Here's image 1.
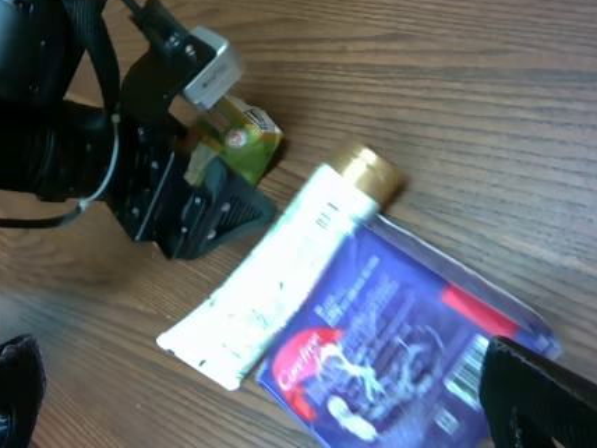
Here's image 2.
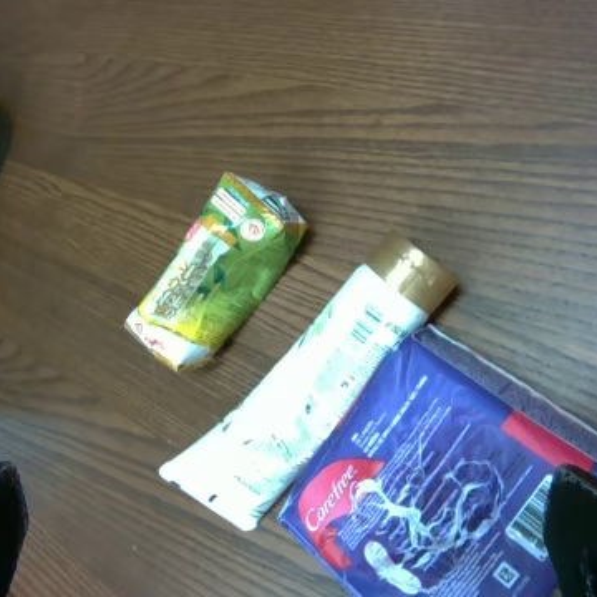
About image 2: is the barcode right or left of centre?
right

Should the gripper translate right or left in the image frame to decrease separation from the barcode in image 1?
right

